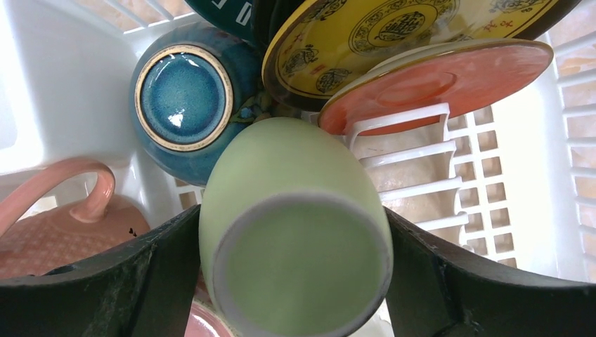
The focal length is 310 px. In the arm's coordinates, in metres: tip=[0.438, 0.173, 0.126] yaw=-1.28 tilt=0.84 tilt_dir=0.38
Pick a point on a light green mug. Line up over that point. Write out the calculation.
Light green mug: pixel (296, 255)
Going straight down, the gripper lands at: (290, 212)
Offset right in the image ≈ 0.008 m
Offset up in the image ≈ -0.004 m
Image right, in the arm's axes = (cos(yaw), sin(yaw)) = (cos(-1.28), sin(-1.28)) = (0.287, -0.958)
Image up, in the arm's axes = (-sin(yaw), cos(yaw)) = (0.958, 0.287)
Move = offset right * image right + offset up * image up = 0.008 * (0.287, -0.958) + (-0.004) * (0.958, 0.287) = (-0.002, -0.009) m
Goal = tip + move = (0.438, 0.173) + (-0.002, -0.009) = (0.436, 0.164) m
Distance to move = sqrt((-0.002)^2 + (-0.009)^2) = 0.009 m
Lined up already (within 0.02 m)? 0.009 < 0.02, so yes
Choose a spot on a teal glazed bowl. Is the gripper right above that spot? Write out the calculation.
Teal glazed bowl: pixel (197, 94)
Going straight down, the gripper lands at: (290, 212)
Offset right in the image ≈ -0.056 m
Offset up in the image ≈ 0.064 m
Image right, in the arm's axes = (cos(yaw), sin(yaw)) = (cos(-1.28), sin(-1.28)) = (0.287, -0.958)
Image up, in the arm's axes = (-sin(yaw), cos(yaw)) = (0.958, 0.287)
Move = offset right * image right + offset up * image up = -0.056 * (0.287, -0.958) + 0.064 * (0.958, 0.287) = (0.045, 0.072) m
Goal = tip + move = (0.438, 0.173) + (0.045, 0.072) = (0.483, 0.245) m
Distance to move = sqrt(0.045^2 + 0.072^2) = 0.085 m
Lined up (within 0.02 m)? 0.085 >= 0.02, so no
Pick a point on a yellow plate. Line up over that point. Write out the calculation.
Yellow plate: pixel (340, 35)
Going straight down, the gripper lands at: (290, 212)
Offset right in the image ≈ 0.024 m
Offset up in the image ≈ 0.087 m
Image right, in the arm's axes = (cos(yaw), sin(yaw)) = (cos(-1.28), sin(-1.28)) = (0.287, -0.958)
Image up, in the arm's axes = (-sin(yaw), cos(yaw)) = (0.958, 0.287)
Move = offset right * image right + offset up * image up = 0.024 * (0.287, -0.958) + 0.087 * (0.958, 0.287) = (0.090, 0.002) m
Goal = tip + move = (0.438, 0.173) + (0.090, 0.002) = (0.528, 0.175) m
Distance to move = sqrt(0.090^2 + 0.002^2) = 0.090 m
Lined up already (within 0.02 m)? 0.090 >= 0.02, so no
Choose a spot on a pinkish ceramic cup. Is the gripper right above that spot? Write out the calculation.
Pinkish ceramic cup: pixel (58, 236)
Going straight down, the gripper lands at: (290, 212)
Offset right in the image ≈ -0.136 m
Offset up in the image ≈ -0.019 m
Image right, in the arm's axes = (cos(yaw), sin(yaw)) = (cos(-1.28), sin(-1.28)) = (0.287, -0.958)
Image up, in the arm's axes = (-sin(yaw), cos(yaw)) = (0.958, 0.287)
Move = offset right * image right + offset up * image up = -0.136 * (0.287, -0.958) + (-0.019) * (0.958, 0.287) = (-0.057, 0.125) m
Goal = tip + move = (0.438, 0.173) + (-0.057, 0.125) = (0.381, 0.298) m
Distance to move = sqrt((-0.057)^2 + 0.125^2) = 0.137 m
Lined up (within 0.02 m)? 0.137 >= 0.02, so no
